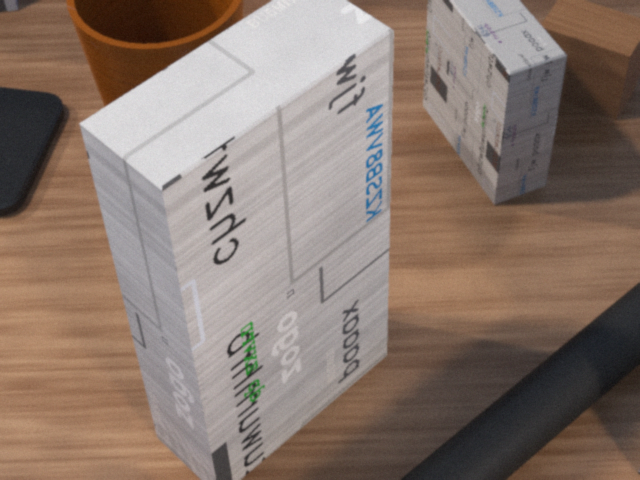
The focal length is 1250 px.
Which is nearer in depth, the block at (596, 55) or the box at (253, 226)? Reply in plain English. Of the block at (596, 55) and the box at (253, 226), nearest the camera position is the box.
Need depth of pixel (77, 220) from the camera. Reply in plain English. The z-distance from the camera to pixel (77, 220) is 56.8 centimetres.
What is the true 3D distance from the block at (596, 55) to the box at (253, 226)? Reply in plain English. Taking depth into account, the block at (596, 55) and the box at (253, 226) are 25.5 centimetres apart.
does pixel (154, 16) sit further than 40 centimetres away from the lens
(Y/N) Y
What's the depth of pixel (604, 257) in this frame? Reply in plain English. Pixel (604, 257) lies at roughly 54.6 centimetres from the camera.
